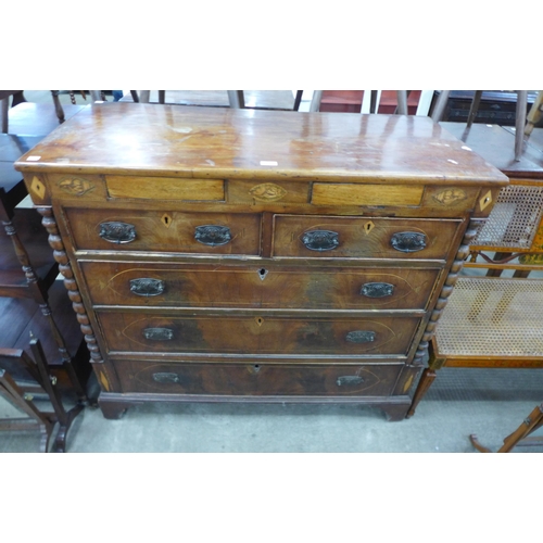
<question>Find the distance between the marquetry inlay oval at pixel 76,186 and the camera.
[a] 1.21 m
[b] 2.27 m</question>
<answer>a</answer>
<question>which is larger the marquetry inlay oval at pixel 76,186 or the drawer at pixel 255,287
[a] the drawer
[b] the marquetry inlay oval</question>
<answer>a</answer>
<question>Can you measure the mahogany chest of drawers at pixel 259,247 to the marquetry inlay oval at pixel 76,186?
[a] 0.47 m
[b] 1.02 m</question>
<answer>a</answer>
<question>Estimate depth: the mahogany chest of drawers at pixel 259,247.
[a] 4.80 m
[b] 1.33 m
[c] 2.53 m</question>
<answer>b</answer>
<question>What is the depth value of the drawer at pixel 255,287?
[a] 0.72 m
[b] 1.43 m</question>
<answer>b</answer>
